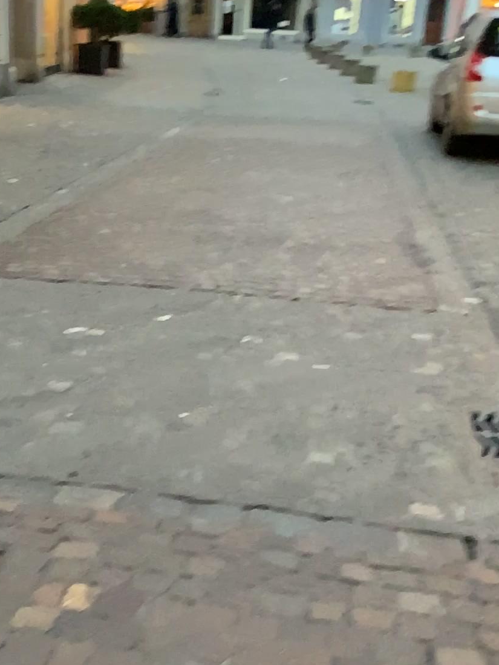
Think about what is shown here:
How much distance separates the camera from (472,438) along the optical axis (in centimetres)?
341

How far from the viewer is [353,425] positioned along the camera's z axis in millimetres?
3420

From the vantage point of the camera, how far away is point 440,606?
2.34 meters

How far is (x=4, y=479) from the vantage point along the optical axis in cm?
280

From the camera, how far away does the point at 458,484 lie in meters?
3.03

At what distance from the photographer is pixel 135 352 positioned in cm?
402

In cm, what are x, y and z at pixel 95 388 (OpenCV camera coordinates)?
(-58, 21, 359)

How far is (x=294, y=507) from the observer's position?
9.09ft

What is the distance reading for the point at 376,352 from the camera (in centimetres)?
422

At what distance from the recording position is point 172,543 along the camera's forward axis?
251cm

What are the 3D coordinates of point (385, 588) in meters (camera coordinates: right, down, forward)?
(0.34, 0.65, 2.40)

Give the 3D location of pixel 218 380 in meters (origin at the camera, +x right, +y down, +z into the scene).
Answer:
(-0.12, 0.19, 3.76)
